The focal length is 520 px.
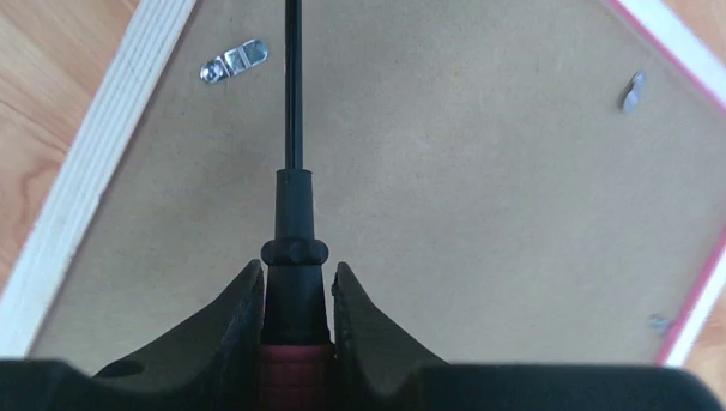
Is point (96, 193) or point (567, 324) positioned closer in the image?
point (96, 193)

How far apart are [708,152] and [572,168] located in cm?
10.1

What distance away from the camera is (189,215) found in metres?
0.178

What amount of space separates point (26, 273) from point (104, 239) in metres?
0.026

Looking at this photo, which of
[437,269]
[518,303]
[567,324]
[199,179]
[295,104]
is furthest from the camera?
[567,324]

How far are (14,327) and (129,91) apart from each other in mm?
86

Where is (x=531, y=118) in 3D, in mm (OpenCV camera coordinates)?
(75, -39, 239)

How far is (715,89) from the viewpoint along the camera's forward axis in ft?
0.943

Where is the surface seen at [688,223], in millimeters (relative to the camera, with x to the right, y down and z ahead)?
(186, 10, 309)

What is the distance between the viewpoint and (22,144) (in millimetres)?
157

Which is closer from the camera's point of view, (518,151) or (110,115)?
(110,115)

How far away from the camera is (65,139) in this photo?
162 millimetres

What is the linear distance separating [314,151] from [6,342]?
12.3cm

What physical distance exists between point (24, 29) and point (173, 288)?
0.097 m

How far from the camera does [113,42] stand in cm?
16.2

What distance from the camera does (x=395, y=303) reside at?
0.225 m

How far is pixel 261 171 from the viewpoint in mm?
186

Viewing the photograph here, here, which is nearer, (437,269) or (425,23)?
(425,23)

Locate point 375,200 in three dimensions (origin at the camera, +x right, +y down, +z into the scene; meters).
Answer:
(0.005, -0.002, 0.209)

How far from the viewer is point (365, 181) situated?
0.205m

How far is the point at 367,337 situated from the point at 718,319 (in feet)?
1.166

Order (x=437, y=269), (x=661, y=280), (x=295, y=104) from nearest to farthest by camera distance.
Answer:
1. (x=295, y=104)
2. (x=437, y=269)
3. (x=661, y=280)

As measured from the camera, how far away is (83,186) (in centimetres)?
16.1
